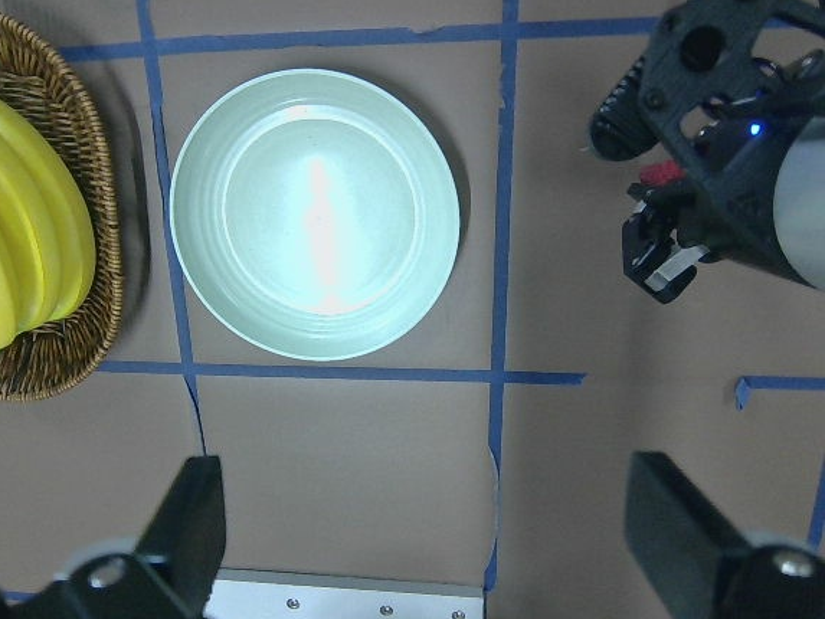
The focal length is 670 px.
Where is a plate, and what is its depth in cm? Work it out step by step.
Location: (314, 210)
Endpoints: (314, 69), (314, 359)
Size in pixels = 359 - 69 = 290 px
Actual size ≈ 19.8 cm
Depth = focal length * actual size / size in pixels = 670 * 19.8 / 290 = 45.7 cm
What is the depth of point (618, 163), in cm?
43.7
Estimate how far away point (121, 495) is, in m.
0.580
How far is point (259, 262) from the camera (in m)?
0.484
